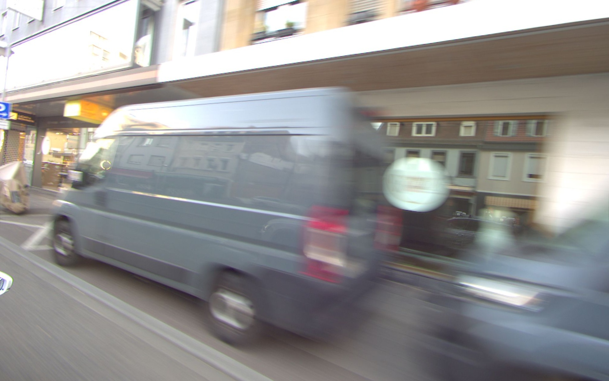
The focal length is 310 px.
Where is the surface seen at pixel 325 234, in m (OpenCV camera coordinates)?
(0.16, 0.27, 2.54)

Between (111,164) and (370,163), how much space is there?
3.31 metres

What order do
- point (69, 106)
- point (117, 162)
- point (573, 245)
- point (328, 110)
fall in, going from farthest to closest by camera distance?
point (69, 106), point (117, 162), point (328, 110), point (573, 245)

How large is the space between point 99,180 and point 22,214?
254 inches

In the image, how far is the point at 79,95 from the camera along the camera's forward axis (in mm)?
9448

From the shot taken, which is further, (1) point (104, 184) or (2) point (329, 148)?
(1) point (104, 184)

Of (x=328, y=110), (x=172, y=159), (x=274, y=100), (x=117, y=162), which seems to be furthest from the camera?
(x=117, y=162)

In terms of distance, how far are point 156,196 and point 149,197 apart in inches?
5.6

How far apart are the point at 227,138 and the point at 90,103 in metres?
9.92

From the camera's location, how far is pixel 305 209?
259 centimetres

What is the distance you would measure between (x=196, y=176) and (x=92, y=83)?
26.9ft

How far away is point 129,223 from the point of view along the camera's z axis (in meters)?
3.82

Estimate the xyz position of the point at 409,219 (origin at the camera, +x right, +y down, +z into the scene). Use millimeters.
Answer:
(4595, 887, 13838)

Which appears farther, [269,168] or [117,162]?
[117,162]

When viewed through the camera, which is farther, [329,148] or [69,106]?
[69,106]

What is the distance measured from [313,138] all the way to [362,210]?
3.28ft

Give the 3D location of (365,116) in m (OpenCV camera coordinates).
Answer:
(0.63, -0.82, 3.26)

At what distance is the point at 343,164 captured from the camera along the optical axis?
2.73 metres

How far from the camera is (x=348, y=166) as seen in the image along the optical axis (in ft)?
9.22

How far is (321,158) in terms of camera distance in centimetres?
257

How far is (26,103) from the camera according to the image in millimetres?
11776

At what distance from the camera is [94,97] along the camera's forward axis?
9485 mm

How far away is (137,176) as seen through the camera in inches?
149
